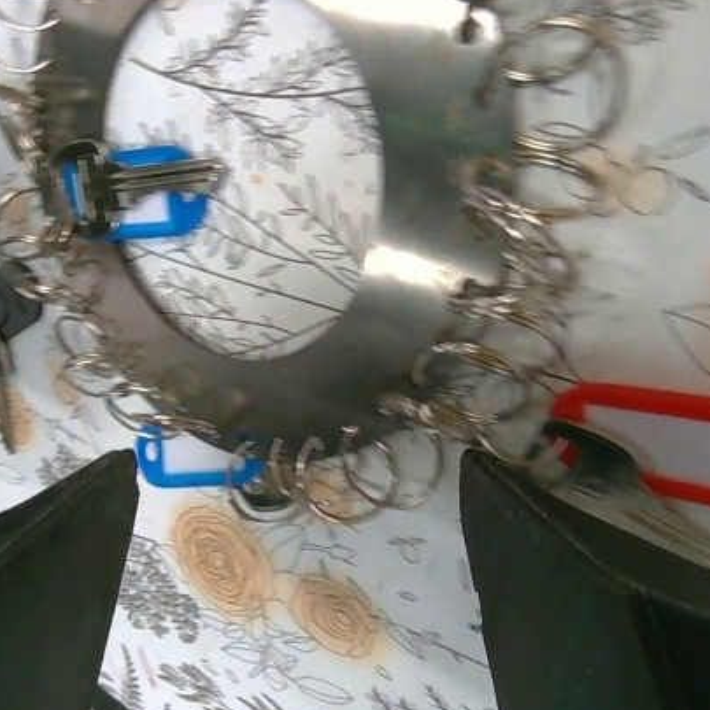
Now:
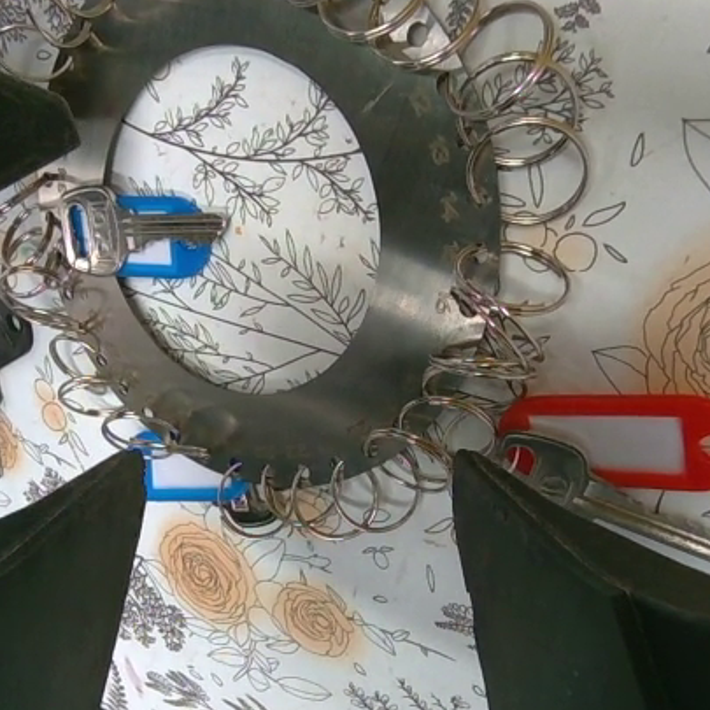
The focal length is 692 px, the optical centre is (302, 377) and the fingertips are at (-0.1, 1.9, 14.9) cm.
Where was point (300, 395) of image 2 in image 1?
[308, 359]
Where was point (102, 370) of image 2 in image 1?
[104, 348]
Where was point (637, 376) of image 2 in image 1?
out of view
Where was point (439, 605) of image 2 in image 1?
[473, 606]
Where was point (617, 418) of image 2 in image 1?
[687, 421]
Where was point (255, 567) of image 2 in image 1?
[272, 556]
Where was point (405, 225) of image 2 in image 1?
[413, 164]
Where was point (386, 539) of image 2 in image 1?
[413, 526]
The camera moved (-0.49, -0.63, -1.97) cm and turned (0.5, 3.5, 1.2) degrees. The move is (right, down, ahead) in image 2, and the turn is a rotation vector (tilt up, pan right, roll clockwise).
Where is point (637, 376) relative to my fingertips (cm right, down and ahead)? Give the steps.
Match in image 1: out of view, so can't triangulate
Depth ≈ 14.0 cm
Right of the camera = (x - centre x) × depth / focal length = (637 - 302) × 14.0 / 692 = 6.8 cm
Down from the camera = (y - centre y) × depth / focal length = (376 - 377) × 14.0 / 692 = 0.0 cm
From the fingertips = (right, down, depth) - fingertips = (6.8, 0.0, 14.0) - (-0.1, 1.9, 14.9) = (6.9, -1.9, -0.9) cm
Between the fingers? no
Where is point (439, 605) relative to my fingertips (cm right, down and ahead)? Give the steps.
Match in image 1: (473, 606)
Lens distortion: small
Corrected for the turn = (473, 606) rotated by (-0.5, -3.5, -1.2) degrees = (434, 606)
Parallax in x = 434 - 439 = -5 px, too small to triangulate
Depth ≈ 18.6 cm
Right of the camera = (x - centre x) × depth / focal length = (439 - 302) × 18.6 / 692 = 3.7 cm
Down from the camera = (y - centre y) × depth / focal length = (605 - 377) × 18.6 / 692 = 6.1 cm
From the fingertips = (right, down, depth) - fingertips = (3.7, 6.1, 18.6) - (-0.1, 1.9, 14.9) = (3.8, 4.2, 3.7) cm
Between the fingers? no
